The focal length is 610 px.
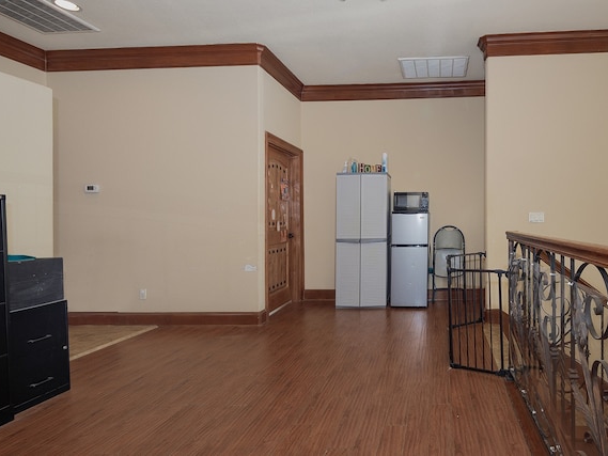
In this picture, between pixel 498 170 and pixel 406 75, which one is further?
pixel 406 75

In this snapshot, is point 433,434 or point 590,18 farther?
point 590,18

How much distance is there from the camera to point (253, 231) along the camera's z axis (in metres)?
6.58

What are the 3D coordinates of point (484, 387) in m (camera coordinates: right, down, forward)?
(1.27, 1.12, 4.30)

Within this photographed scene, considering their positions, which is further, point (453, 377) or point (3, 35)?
point (3, 35)

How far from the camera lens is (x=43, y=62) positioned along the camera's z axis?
6.77 meters

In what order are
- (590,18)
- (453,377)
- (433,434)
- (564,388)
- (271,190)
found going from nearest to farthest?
(564,388) < (433,434) < (453,377) < (590,18) < (271,190)

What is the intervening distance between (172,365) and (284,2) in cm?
321

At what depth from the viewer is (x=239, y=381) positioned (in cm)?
444

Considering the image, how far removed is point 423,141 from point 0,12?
5369mm

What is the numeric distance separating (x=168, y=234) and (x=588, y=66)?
476 cm

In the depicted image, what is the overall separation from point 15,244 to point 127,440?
7.59ft

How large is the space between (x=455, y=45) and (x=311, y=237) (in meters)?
3.30

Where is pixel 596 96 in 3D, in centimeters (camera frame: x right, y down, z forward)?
(301, -135, 633)

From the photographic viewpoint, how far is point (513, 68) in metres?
6.44

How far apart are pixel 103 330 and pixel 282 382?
2.78 metres

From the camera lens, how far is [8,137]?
4.66 metres

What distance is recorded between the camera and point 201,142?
261 inches

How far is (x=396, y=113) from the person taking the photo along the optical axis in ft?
27.7

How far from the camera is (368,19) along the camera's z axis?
5.68 meters

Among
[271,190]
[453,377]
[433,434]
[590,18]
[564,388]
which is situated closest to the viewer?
[564,388]

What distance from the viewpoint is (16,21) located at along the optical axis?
223 inches

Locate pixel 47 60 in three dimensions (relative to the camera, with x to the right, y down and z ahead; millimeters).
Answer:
(-2886, -1888, 6794)
